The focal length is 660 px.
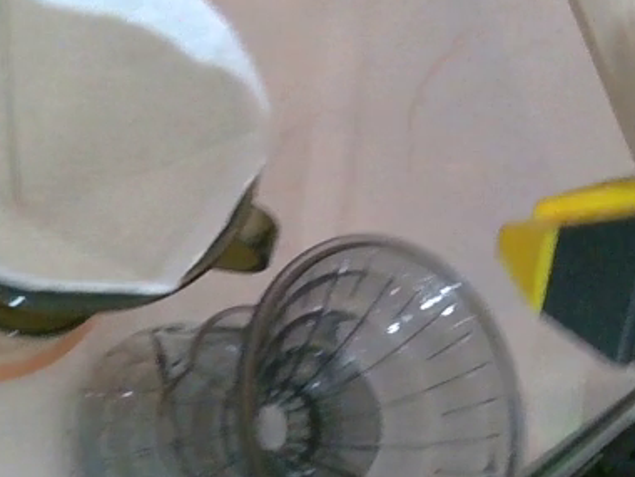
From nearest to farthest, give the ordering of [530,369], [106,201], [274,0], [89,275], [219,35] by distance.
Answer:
[89,275]
[219,35]
[106,201]
[274,0]
[530,369]

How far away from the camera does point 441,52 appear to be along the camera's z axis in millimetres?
540

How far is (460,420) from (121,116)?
151 mm

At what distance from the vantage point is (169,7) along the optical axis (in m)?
0.186

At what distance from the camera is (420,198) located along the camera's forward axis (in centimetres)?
47.5

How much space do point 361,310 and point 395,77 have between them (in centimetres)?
31.3

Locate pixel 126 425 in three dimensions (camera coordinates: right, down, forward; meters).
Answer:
(-0.078, 0.076, 0.264)

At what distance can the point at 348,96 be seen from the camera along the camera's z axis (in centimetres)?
46.6

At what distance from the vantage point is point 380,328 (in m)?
0.231

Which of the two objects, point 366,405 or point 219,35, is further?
point 366,405

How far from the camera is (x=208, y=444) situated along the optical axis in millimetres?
233

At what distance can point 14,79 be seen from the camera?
191 mm

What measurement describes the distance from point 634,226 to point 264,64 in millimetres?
274

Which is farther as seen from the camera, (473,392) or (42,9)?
(473,392)

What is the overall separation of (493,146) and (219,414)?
379 millimetres

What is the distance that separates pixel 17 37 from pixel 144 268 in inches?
2.95

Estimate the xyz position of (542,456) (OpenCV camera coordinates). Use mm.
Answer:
(162, 157, 467)

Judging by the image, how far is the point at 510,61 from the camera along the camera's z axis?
1.944 ft

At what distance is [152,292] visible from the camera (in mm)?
162

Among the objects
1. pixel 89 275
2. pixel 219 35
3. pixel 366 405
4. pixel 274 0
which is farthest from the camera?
pixel 274 0

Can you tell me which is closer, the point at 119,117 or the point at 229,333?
the point at 119,117

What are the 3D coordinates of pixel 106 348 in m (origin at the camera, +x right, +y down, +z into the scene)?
(-0.104, 0.054, 0.319)

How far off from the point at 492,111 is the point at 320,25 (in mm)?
172
